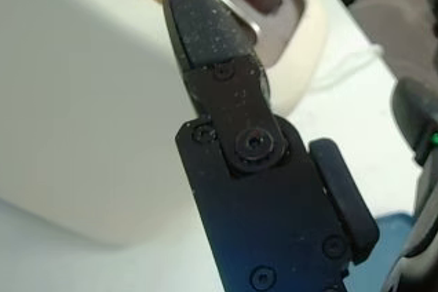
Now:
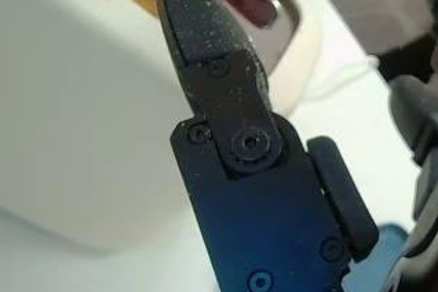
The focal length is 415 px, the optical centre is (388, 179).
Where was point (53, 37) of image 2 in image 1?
[58, 28]
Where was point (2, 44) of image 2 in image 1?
[8, 37]
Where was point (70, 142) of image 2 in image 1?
[80, 135]
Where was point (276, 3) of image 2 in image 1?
out of view
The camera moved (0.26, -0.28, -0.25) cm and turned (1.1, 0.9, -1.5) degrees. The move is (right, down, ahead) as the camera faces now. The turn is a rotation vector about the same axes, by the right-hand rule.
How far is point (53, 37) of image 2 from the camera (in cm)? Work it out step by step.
In image 1: (58, 28)
Lens distortion: small
With the camera's turn undone = (58, 28) rotated by (-1.1, -0.9, 1.5) degrees = (54, 26)
Shift in y = 26 - 37 = -11 px
Pixels from centre = 26 - 179 = -153 px
Depth = (focal length × move down - pixels from centre × move ahead) / shift = (415 × (-0.28) - (-153) × (-0.25)) / (-11) = (-116.2 - 38.25) / (-11) = -154.45 / (-11) = 14.0 cm
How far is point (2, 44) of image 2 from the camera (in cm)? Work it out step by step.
In image 1: (8, 37)
Lens distortion: too large to triangulate
Depth by eye ≈ 13.8 cm
